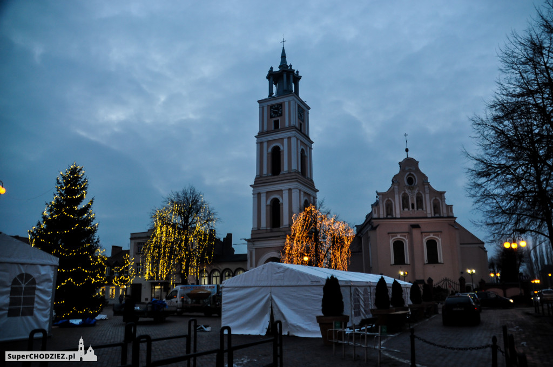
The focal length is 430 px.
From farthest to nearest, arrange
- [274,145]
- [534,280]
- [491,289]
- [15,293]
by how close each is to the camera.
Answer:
[534,280] > [274,145] > [491,289] > [15,293]

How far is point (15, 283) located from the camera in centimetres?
1584

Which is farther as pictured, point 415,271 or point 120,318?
point 415,271

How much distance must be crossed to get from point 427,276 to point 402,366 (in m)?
38.9

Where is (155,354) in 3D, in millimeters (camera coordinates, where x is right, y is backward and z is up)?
(-3606, -12711, -5084)

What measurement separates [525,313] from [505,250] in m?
28.9

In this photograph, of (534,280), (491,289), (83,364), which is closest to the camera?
(83,364)

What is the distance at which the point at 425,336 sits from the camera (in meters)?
16.5

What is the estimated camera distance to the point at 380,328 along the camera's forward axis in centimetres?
1105

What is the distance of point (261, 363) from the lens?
36.4 feet

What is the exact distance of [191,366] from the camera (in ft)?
36.4

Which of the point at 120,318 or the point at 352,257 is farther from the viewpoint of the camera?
the point at 352,257

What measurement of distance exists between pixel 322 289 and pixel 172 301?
65.2ft

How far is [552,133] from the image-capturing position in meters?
15.7

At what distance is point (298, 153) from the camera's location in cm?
5106

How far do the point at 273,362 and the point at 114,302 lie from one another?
53.4 meters

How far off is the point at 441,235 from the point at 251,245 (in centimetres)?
2123

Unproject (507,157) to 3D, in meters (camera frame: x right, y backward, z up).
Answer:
(9.50, -17.55, 1.08)

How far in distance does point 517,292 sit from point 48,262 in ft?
132

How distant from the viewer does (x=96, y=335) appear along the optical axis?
18.1m

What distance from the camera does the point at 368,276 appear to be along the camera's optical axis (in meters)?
25.9

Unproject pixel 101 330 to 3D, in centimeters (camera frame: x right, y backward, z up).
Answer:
(-843, -2055, -705)

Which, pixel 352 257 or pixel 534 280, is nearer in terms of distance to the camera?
pixel 352 257
